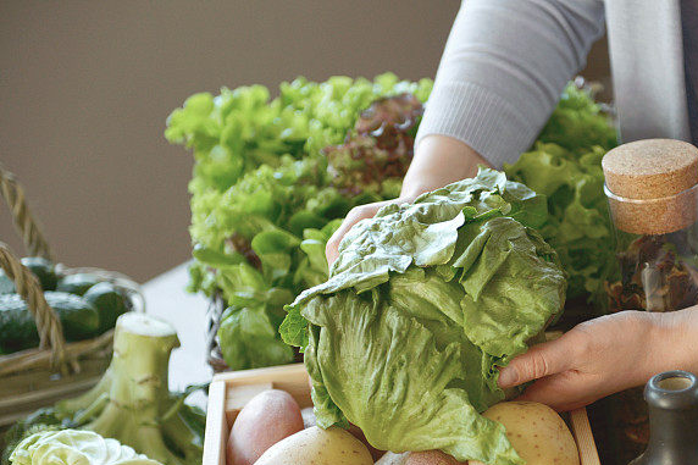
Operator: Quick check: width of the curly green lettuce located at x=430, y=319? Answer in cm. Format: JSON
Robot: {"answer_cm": 18.8}
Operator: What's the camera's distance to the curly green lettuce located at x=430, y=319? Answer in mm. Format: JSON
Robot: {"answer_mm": 884}
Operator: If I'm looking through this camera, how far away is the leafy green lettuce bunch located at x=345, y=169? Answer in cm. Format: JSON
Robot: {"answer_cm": 126.1}
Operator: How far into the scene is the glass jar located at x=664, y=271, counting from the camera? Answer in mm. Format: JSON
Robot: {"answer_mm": 980}
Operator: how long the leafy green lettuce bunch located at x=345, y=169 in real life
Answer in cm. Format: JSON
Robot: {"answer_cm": 37.9}
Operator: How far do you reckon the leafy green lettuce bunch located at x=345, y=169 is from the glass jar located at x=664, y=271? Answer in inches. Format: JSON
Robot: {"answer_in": 15.6}
